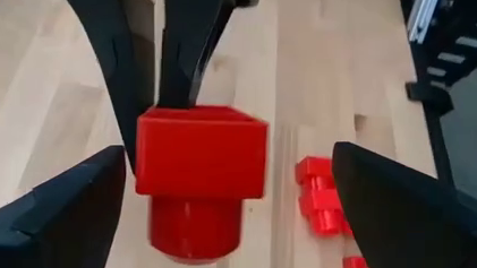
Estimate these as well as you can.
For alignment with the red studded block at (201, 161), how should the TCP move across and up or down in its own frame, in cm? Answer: Left by 0.8 centimetres; up by 1.2 centimetres.
